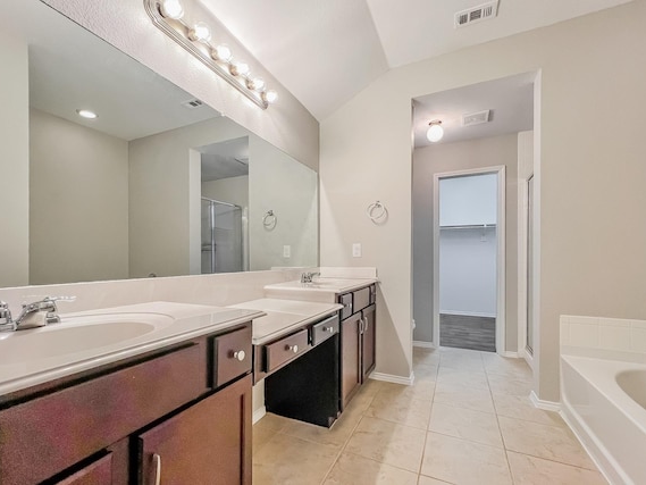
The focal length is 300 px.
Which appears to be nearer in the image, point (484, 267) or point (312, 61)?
point (312, 61)

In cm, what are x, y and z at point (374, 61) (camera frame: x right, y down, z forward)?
(40, -144, 237)

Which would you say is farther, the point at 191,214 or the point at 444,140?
the point at 444,140

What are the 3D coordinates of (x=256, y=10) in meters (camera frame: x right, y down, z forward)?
(-0.37, -1.28, 1.63)

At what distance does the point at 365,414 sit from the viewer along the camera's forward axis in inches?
77.3

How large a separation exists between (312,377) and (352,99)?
228cm

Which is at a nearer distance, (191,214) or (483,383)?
(191,214)

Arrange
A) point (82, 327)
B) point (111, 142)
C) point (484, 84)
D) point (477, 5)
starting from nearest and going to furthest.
1. point (82, 327)
2. point (111, 142)
3. point (477, 5)
4. point (484, 84)

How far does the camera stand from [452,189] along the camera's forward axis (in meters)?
5.44

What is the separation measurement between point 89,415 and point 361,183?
2.35m

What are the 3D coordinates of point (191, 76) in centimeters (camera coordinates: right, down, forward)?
(-64, -81, 143)

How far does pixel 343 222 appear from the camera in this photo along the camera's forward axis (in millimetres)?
2675

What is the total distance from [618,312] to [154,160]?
282 cm

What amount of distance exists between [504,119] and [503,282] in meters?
1.62

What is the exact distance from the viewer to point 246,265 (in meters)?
1.88

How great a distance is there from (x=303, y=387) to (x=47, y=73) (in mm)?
1893

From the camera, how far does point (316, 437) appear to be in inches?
66.9

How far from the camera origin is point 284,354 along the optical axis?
1.21m

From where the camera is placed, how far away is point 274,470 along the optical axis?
1444 millimetres

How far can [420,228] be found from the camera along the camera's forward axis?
3536 millimetres

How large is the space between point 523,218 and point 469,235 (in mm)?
2408

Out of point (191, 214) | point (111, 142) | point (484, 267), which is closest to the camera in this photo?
point (111, 142)

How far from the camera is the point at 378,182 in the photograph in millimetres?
2550
